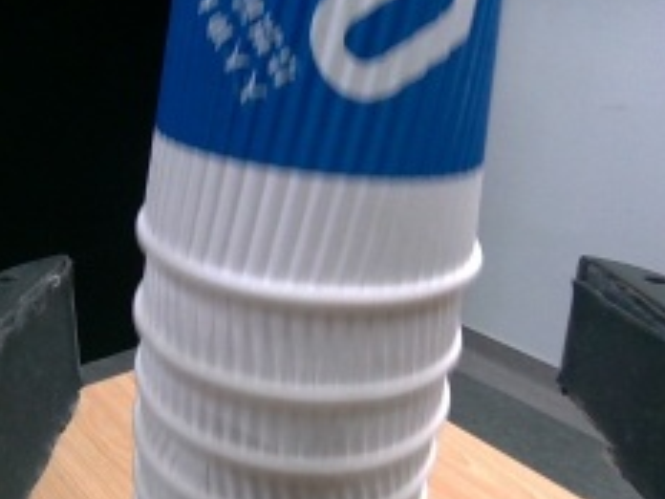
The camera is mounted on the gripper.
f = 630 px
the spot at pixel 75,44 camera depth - 1058 mm
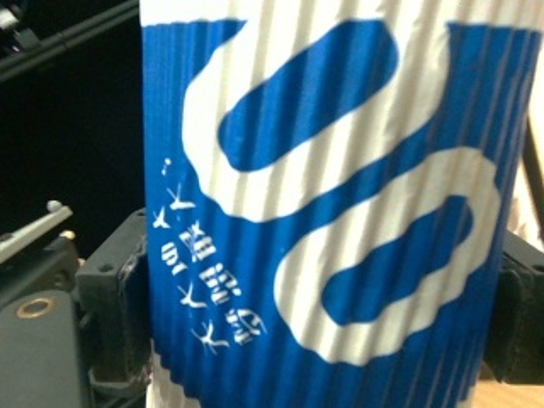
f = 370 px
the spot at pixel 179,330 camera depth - 61 mm
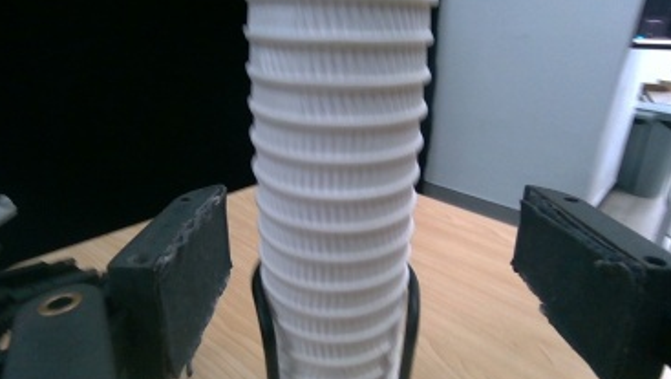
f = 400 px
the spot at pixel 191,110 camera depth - 1176 mm
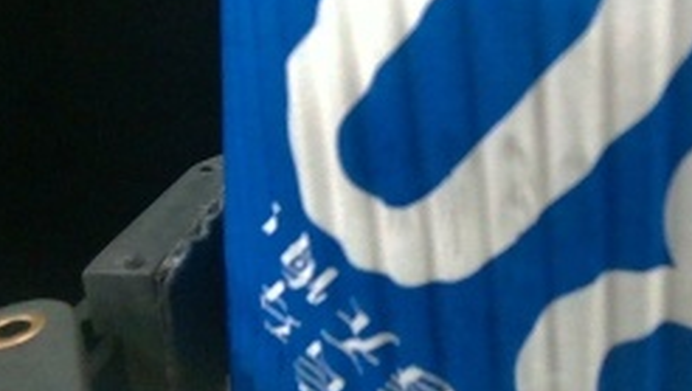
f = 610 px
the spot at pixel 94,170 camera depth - 1094 mm
